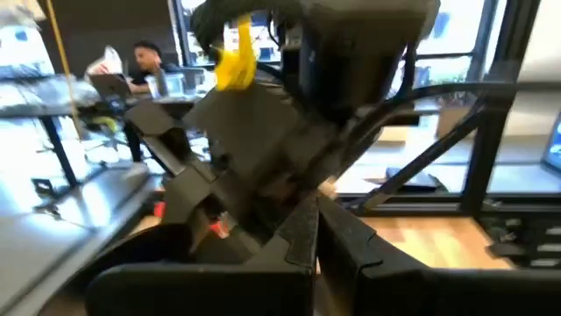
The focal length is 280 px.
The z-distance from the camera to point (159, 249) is 13.8 centimetres.
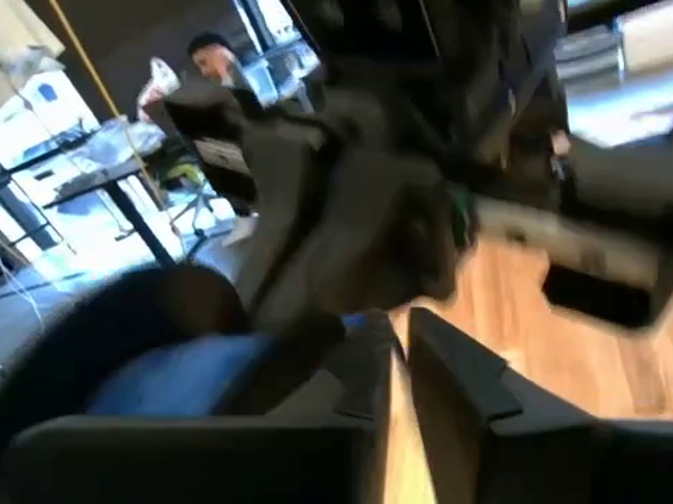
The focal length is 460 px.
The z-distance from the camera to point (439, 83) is 13.6 centimetres.
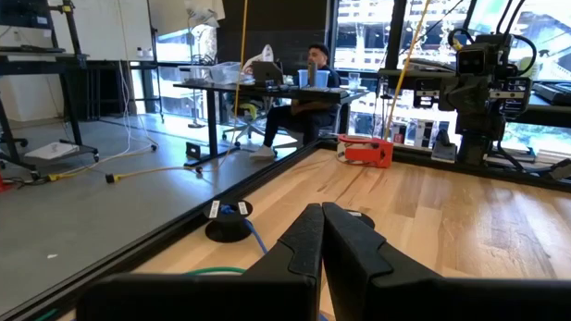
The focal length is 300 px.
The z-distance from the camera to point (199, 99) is 436.1 centimetres.
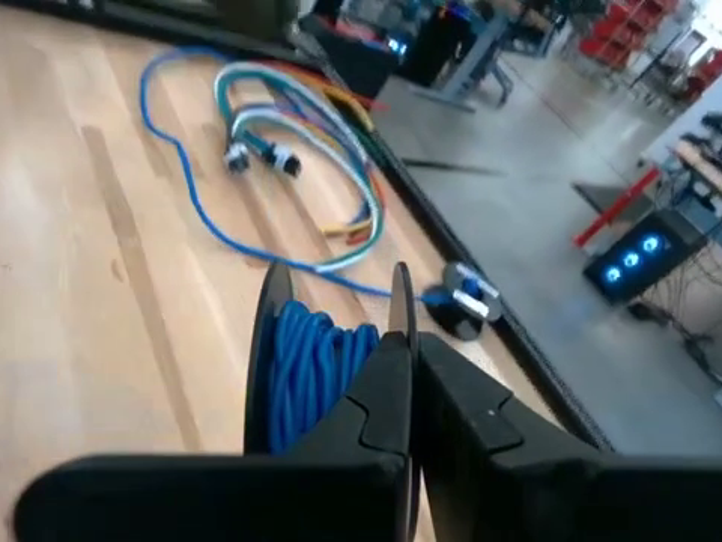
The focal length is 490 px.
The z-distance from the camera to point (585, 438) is 41.7 centimetres.
